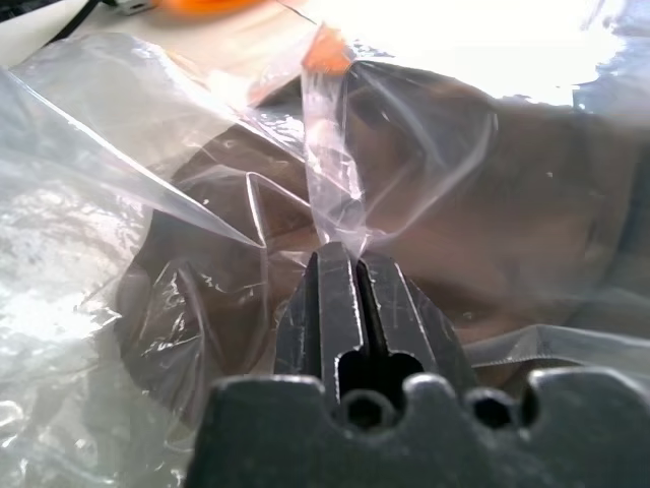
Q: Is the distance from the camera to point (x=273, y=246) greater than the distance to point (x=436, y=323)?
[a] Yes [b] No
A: [a] Yes
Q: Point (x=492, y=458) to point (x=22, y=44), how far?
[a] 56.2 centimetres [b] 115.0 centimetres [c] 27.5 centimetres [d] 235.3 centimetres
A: [a] 56.2 centimetres
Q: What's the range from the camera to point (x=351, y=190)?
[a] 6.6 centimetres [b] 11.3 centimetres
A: [b] 11.3 centimetres
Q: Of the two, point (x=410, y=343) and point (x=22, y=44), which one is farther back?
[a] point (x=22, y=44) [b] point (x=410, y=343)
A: [a] point (x=22, y=44)
